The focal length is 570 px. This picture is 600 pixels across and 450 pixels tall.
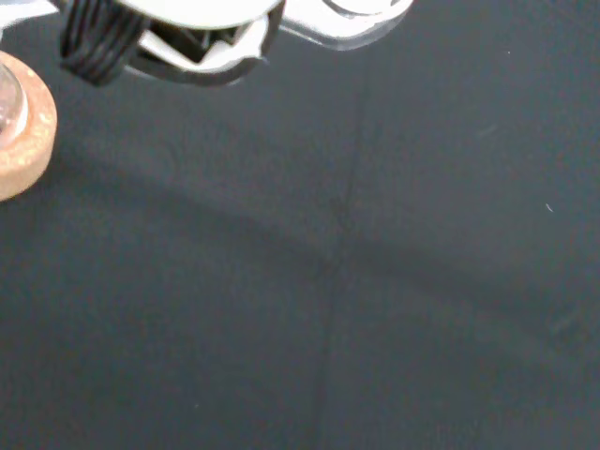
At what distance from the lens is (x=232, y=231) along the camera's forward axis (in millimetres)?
362

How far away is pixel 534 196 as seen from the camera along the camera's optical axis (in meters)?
0.522

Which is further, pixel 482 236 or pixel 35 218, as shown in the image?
pixel 482 236

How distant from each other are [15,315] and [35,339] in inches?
0.61

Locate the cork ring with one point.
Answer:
[23,141]

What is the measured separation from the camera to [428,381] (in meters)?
0.388

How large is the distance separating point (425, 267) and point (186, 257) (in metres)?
0.183

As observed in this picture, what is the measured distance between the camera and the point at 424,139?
1.583 feet

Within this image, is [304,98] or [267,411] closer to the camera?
[267,411]

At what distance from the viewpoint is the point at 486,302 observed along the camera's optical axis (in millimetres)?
442

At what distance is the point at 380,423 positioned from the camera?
0.358m

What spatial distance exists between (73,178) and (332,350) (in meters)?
0.186

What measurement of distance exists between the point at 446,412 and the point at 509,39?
0.407 metres

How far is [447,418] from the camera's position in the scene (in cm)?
38.3

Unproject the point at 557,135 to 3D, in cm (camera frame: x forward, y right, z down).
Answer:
(57.9, 25.5, -9.1)

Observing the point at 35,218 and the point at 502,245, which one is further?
the point at 502,245

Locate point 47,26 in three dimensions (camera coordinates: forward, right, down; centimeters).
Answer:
(35.6, -15.7, -12.3)

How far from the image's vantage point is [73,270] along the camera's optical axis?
1.008 ft
